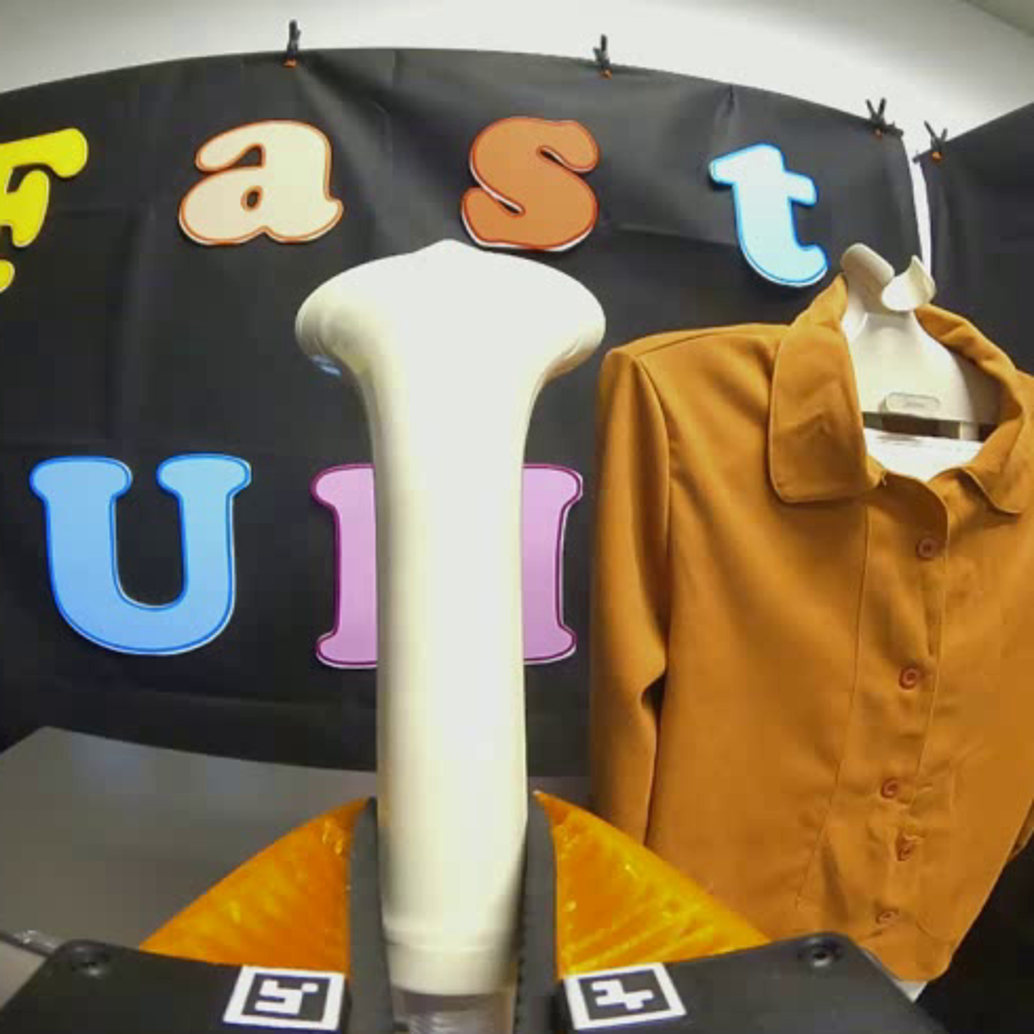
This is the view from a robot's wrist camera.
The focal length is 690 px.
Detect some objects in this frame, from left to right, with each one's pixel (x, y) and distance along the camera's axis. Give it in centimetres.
1. colorful letter cutout: [79, 494]; 81.9 cm
2. colorful letter cutout: [271, 178]; 84.4 cm
3. colorful letter cutout: [530, 193]; 88.9 cm
4. colorful letter cutout: [547, 492]; 92.4 cm
5. colorful letter cutout: [767, 195]; 92.1 cm
6. white clothes hanger: [921, 401]; 38.5 cm

